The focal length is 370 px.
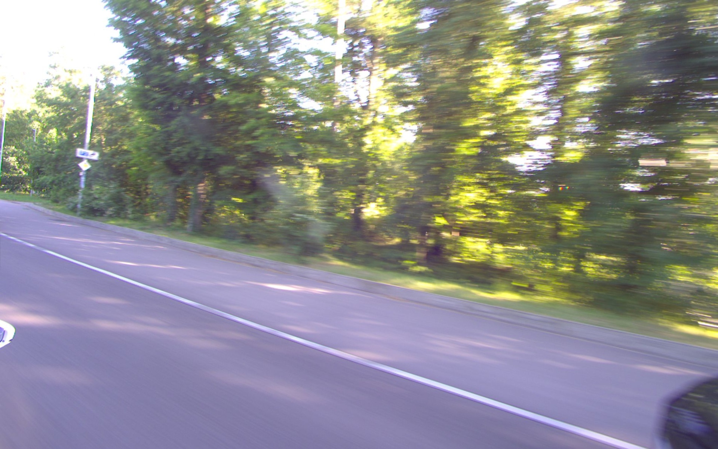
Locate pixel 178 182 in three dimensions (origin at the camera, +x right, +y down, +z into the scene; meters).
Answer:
(-8.16, -2.26, 16.54)

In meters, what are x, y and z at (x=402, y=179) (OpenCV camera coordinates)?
(2.21, -2.82, 19.62)

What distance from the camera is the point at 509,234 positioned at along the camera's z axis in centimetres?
1648

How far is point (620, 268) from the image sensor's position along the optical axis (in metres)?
8.64

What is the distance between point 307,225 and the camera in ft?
41.3

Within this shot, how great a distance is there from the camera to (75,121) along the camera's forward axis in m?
26.8

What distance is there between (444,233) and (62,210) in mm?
25515

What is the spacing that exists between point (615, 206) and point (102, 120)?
31.5 m

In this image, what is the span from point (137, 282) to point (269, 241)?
7.37 meters

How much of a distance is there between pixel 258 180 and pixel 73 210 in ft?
45.1

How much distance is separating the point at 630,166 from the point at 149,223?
2027 cm

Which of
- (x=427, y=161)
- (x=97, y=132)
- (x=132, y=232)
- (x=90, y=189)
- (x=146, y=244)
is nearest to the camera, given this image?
(x=427, y=161)

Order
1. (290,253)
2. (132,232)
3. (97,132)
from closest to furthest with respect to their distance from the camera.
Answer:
(290,253), (132,232), (97,132)

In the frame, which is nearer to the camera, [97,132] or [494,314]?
[494,314]

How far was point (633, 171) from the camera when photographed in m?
7.69

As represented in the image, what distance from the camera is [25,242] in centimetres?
1099

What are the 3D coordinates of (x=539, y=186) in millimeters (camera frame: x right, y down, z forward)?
(5359, -1394, 11073)

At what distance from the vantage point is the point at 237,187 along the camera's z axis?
57.0 ft

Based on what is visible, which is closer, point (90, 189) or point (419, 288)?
point (419, 288)

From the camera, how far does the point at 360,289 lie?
10.2 metres

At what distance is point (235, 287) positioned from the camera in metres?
8.32

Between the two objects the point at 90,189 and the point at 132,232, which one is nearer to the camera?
the point at 132,232

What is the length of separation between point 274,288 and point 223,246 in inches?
278
